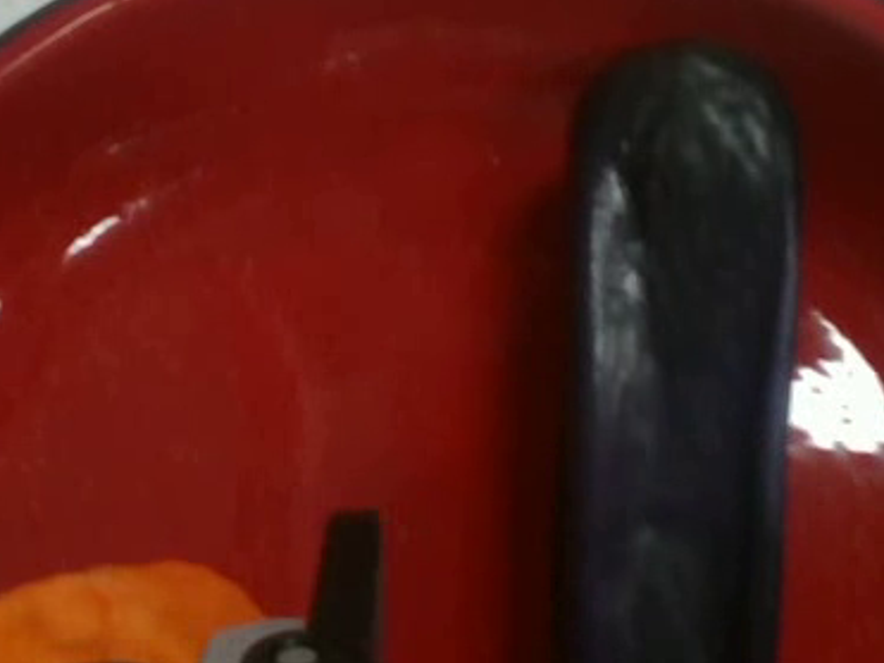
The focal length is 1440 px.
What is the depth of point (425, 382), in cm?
25.9
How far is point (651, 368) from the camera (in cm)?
21.9
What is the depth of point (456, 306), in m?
0.26
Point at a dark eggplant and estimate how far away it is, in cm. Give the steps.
Pixel: (685, 416)
Edges: (573, 406), (787, 414)
Span in pixels = sqrt((787 - 573)^2 + (414 - 406)^2) = 214 px
Real span ≈ 3.2 cm
Distance from the camera = focal length * real span / span in pixels = 1440 * 3.2 / 214 = 21.5 cm
